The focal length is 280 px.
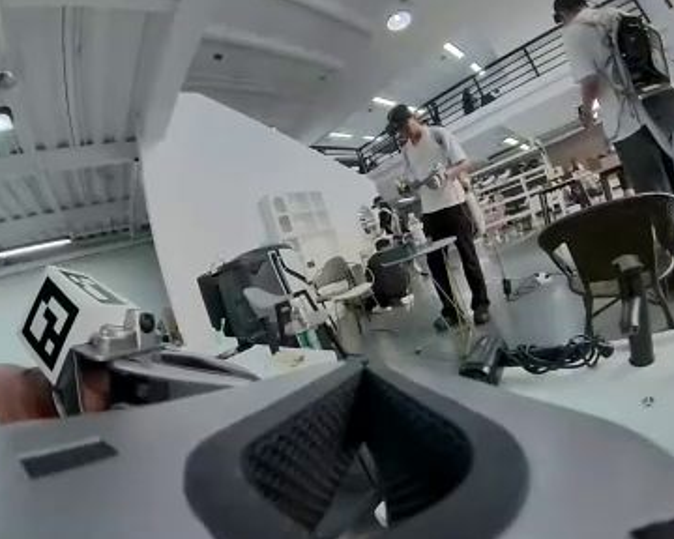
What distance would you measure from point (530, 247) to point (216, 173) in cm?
431.4

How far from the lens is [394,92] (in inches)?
243.80

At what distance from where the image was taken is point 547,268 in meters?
2.312

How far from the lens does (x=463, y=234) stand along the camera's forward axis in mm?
1964

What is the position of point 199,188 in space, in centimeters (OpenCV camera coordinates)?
(-155.8, -86.7, 294.4)

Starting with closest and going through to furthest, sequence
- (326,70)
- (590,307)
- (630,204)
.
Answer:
(630,204), (590,307), (326,70)

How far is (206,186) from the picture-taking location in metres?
3.027

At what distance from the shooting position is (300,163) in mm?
4417

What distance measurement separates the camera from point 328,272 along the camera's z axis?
3230 millimetres

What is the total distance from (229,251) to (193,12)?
233.5cm

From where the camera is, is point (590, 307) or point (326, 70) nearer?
point (590, 307)

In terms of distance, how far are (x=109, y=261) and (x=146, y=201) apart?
7.884ft

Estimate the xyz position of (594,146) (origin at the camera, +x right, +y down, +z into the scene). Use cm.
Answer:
(584.7, -261.0, 445.7)

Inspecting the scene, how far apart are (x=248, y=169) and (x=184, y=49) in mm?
2245

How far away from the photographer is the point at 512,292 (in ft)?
7.094

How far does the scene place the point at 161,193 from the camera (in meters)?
2.528

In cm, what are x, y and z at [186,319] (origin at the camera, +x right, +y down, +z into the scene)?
(-134.6, 46.7, 243.3)

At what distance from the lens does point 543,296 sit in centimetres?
180.5

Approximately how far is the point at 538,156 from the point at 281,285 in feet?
18.550

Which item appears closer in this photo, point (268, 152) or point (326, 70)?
point (268, 152)

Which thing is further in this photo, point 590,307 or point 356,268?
point 356,268

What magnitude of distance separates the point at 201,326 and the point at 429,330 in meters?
2.011

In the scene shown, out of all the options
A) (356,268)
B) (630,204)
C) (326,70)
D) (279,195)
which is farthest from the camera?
(326,70)
